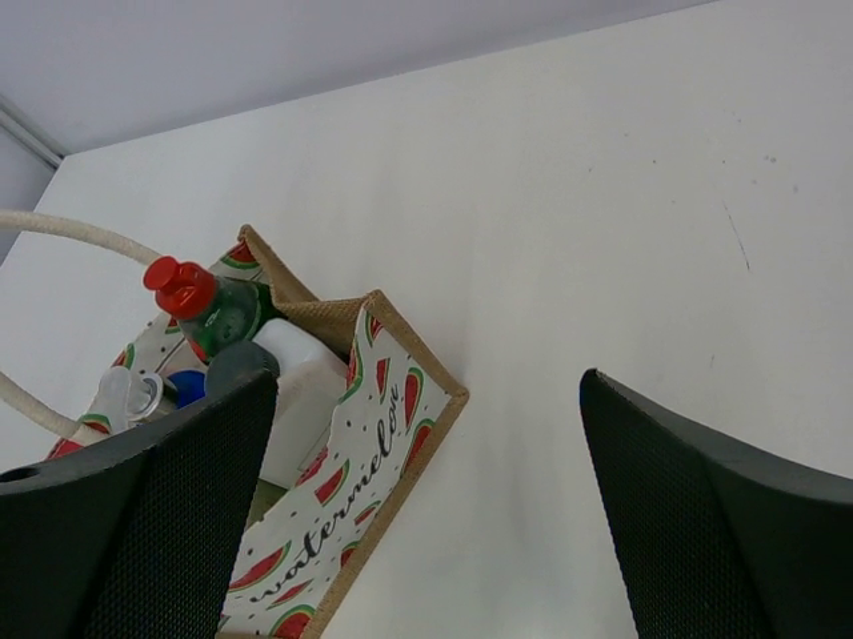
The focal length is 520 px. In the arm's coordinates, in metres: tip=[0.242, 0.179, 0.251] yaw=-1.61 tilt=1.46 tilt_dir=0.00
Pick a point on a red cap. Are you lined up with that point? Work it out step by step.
Red cap: at (184, 286)
Spot straight below the gripper: (553, 529)
Error right in the image ≈ -0.145 m
Error up in the image ≈ 0.091 m
Image right, in the arm's axes = (cos(yaw), sin(yaw)) = (cos(-1.61), sin(-1.61)) = (-0.039, -0.999)
Image up, in the arm's axes = (-sin(yaw), cos(yaw)) = (0.999, -0.039)
Move = error right * image right + error up * image up = -0.145 * (-0.039, -0.999) + 0.091 * (0.999, -0.039) = (0.097, 0.141) m
Goal = tip + move = (0.242, 0.179) + (0.097, 0.141) = (0.339, 0.320) m
Length of the move = sqrt(0.097^2 + 0.141^2) = 0.171 m
Lined up (within 0.02 m)? 0.171 >= 0.02, so no
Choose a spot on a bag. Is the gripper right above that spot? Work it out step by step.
Bag: at (303, 555)
Spot straight below the gripper: (553, 529)
Error right in the image ≈ -0.129 m
Error up in the image ≈ -0.020 m
Image right, in the arm's axes = (cos(yaw), sin(yaw)) = (cos(-1.61), sin(-1.61)) = (-0.039, -0.999)
Image up, in the arm's axes = (-sin(yaw), cos(yaw)) = (0.999, -0.039)
Move = error right * image right + error up * image up = -0.129 * (-0.039, -0.999) + (-0.020) * (0.999, -0.039) = (-0.015, 0.130) m
Goal = tip + move = (0.242, 0.179) + (-0.015, 0.130) = (0.227, 0.309) m
Length of the move = sqrt((-0.015)^2 + 0.130^2) = 0.131 m
Lined up (within 0.02 m)? 0.131 >= 0.02, so no
